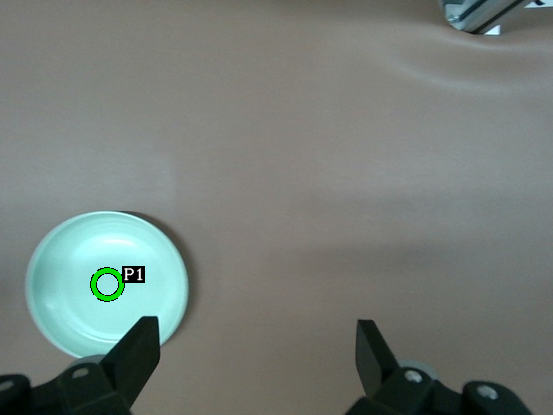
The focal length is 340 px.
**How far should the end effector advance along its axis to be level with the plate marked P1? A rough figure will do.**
approximately 278 millimetres

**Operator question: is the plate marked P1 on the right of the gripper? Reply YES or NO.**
NO

